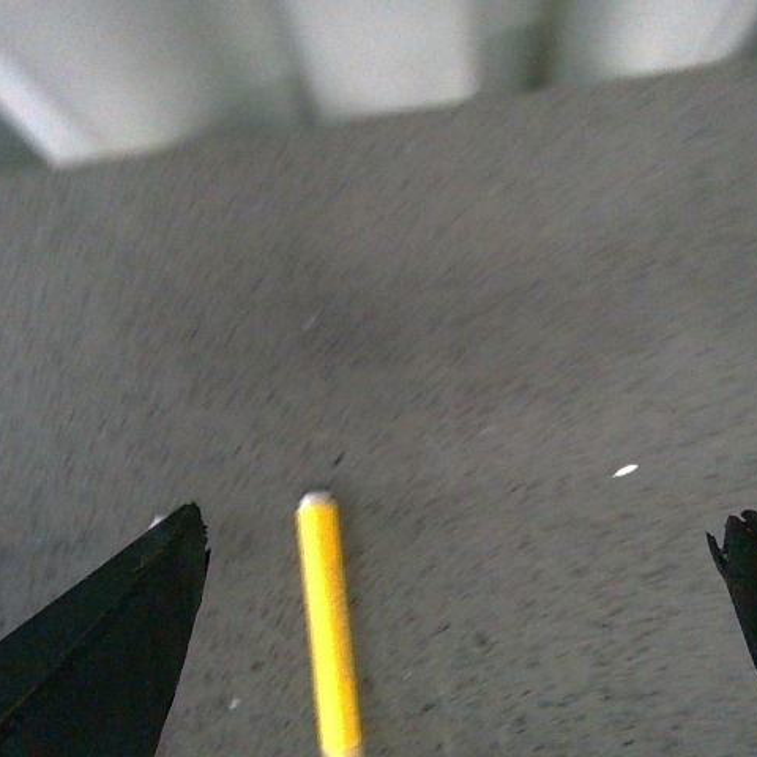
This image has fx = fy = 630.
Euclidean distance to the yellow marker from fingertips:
153 millimeters.
